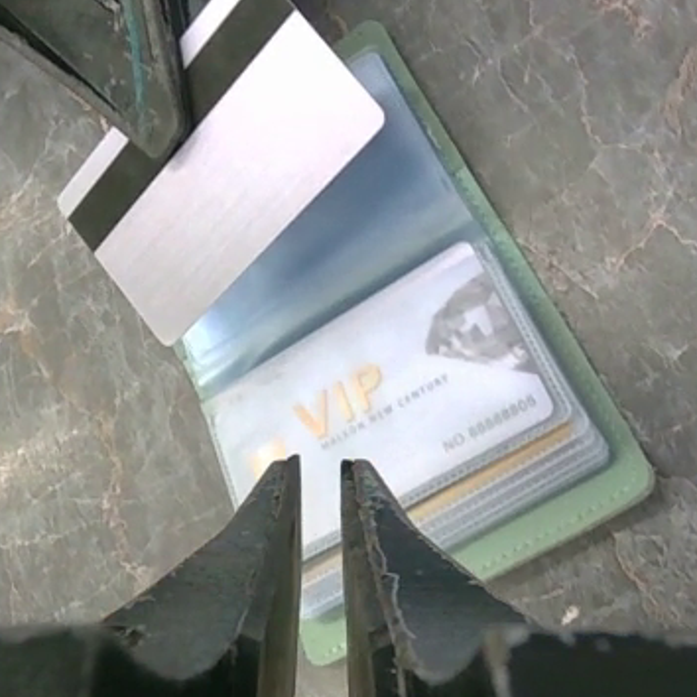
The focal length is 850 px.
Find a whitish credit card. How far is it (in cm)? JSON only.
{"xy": [410, 388], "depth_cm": 21.7}
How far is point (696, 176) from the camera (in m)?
0.213
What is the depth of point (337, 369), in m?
0.229
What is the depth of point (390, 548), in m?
0.101
